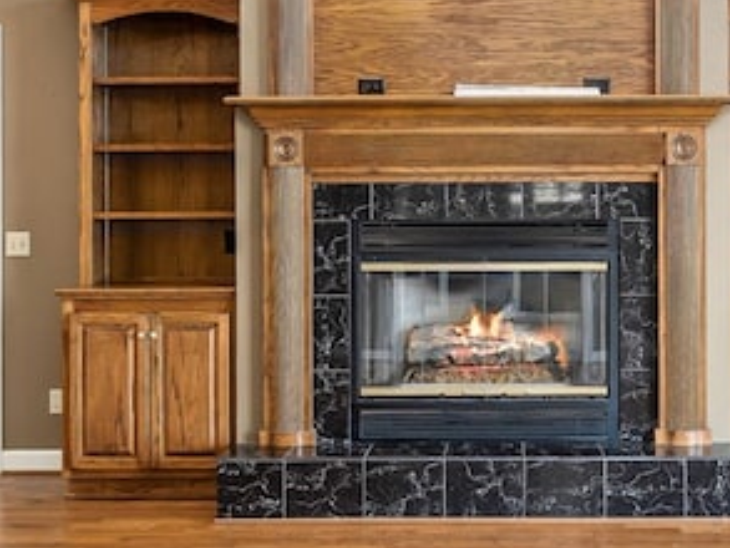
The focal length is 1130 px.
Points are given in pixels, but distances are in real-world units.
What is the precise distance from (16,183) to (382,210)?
1904 mm

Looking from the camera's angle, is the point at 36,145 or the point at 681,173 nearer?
the point at 681,173

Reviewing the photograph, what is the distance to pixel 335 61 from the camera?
4.58 m

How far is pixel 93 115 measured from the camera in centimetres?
518

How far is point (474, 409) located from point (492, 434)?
121 millimetres

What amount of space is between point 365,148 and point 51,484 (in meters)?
2.10

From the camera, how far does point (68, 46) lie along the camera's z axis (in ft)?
17.7

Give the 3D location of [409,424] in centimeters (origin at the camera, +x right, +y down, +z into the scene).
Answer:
(19, 61, 463)

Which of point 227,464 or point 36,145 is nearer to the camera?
point 227,464

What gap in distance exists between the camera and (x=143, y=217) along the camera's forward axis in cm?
513

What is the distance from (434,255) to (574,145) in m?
0.72

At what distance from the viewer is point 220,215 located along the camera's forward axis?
16.7 feet

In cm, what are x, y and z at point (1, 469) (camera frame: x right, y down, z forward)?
(-166, 89, 548)

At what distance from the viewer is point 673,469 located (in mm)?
4314

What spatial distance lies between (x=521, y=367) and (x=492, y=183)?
78 centimetres

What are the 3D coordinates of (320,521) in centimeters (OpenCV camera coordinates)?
(-16, 94, 444)

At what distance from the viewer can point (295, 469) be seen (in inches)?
176

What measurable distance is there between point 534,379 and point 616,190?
0.85 metres

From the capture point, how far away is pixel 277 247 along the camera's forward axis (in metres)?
4.61

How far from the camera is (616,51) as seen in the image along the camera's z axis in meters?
4.47
